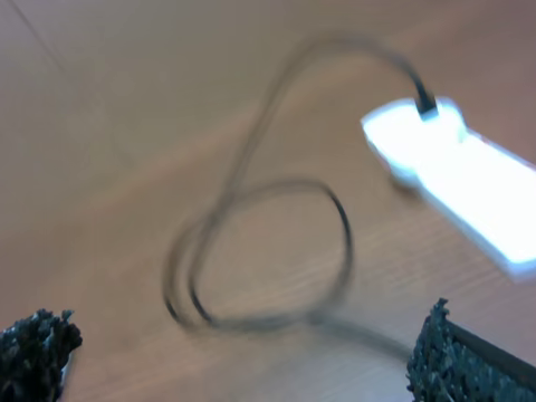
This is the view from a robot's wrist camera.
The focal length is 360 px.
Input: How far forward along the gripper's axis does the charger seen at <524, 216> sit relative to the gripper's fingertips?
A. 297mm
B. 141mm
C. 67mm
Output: B
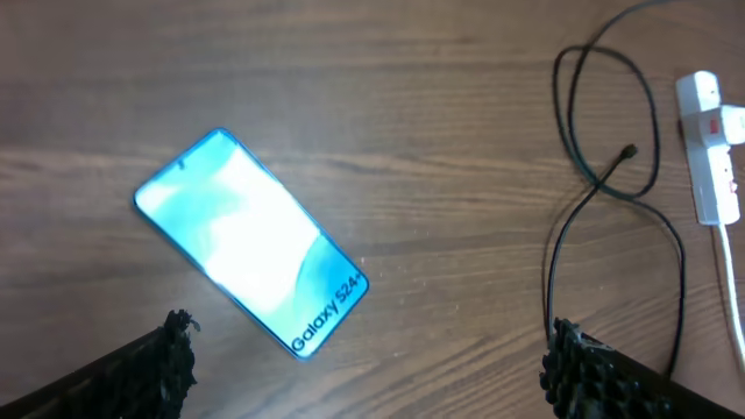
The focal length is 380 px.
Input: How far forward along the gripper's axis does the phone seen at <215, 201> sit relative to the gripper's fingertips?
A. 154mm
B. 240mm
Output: A
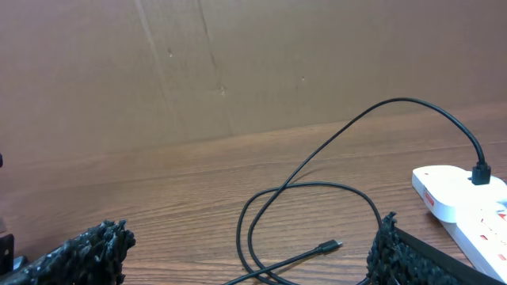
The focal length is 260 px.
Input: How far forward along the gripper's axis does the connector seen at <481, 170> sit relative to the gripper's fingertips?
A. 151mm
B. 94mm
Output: A
